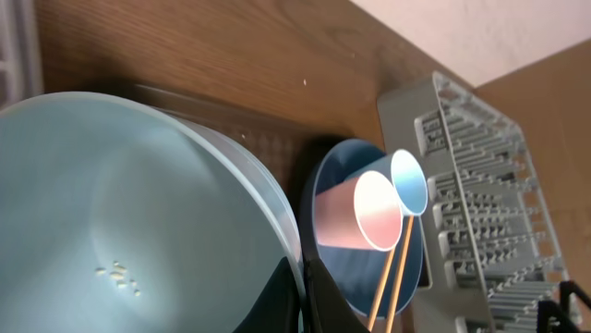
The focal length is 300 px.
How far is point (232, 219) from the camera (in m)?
0.130
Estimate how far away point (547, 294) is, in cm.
62.8
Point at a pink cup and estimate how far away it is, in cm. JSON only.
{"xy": [355, 217], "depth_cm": 26.5}
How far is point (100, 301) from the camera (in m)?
0.131
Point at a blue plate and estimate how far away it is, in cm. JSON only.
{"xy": [354, 265], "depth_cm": 36.9}
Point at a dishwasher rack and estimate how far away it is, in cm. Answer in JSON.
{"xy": [497, 271], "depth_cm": 61.6}
